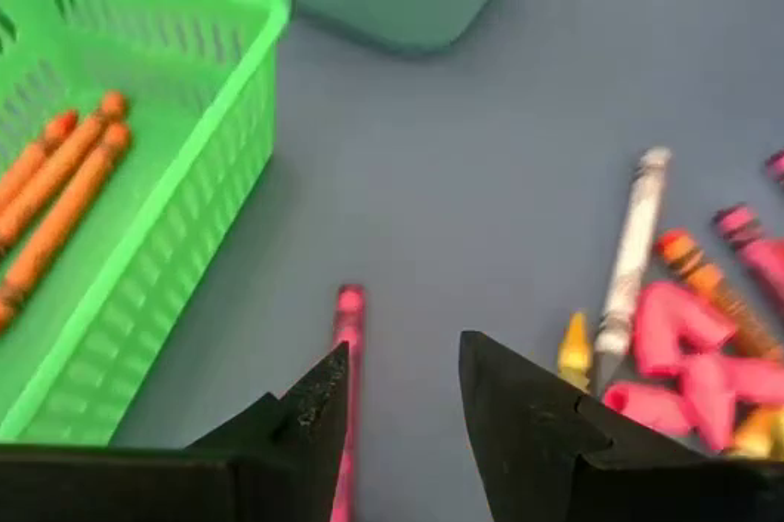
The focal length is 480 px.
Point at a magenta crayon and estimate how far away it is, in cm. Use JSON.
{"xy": [648, 404], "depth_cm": 13.2}
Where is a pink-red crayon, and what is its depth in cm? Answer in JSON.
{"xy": [349, 312], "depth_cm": 14.8}
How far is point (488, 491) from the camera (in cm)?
8.6
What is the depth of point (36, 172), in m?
0.17
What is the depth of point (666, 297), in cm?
14.4
